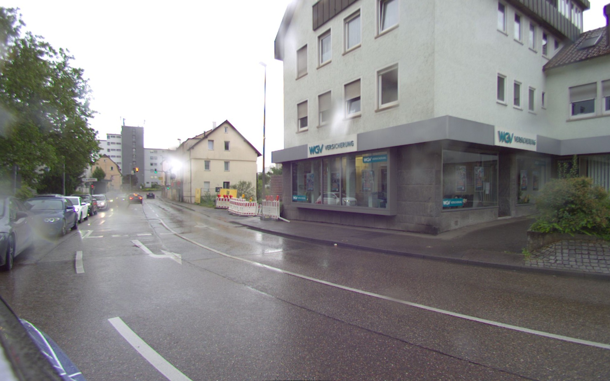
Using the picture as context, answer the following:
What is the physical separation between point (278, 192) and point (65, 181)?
23.4 m

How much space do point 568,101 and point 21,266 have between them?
67.2 ft

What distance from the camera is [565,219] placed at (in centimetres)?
700

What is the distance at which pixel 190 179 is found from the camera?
4388 cm

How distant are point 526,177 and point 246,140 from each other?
38.0 m

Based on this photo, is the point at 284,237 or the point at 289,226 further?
the point at 289,226

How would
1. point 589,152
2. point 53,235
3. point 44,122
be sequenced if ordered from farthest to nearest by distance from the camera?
1. point 44,122
2. point 589,152
3. point 53,235

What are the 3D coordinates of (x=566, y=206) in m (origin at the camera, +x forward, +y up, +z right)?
(7.08, -0.38, 5.95)

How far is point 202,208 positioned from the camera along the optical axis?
35.7 m

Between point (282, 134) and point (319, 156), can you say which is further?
point (282, 134)

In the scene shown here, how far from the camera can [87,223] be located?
17702mm

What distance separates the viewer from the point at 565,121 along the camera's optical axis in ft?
47.7

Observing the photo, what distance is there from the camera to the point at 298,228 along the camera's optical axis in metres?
13.8

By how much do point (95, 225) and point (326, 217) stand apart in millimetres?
11797

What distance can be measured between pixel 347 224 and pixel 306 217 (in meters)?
3.15

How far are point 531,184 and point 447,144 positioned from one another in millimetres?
8478

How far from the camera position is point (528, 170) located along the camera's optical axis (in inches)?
617

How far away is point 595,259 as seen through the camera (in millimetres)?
6318

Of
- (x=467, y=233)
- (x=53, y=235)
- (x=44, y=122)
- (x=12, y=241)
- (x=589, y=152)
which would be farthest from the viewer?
(x=44, y=122)

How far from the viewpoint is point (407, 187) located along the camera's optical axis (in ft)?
36.0

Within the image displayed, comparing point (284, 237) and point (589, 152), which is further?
point (589, 152)

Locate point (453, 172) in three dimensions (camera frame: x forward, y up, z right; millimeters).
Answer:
(11558, 588, 5582)

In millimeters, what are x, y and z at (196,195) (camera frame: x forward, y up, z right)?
(41192, -747, -13474)
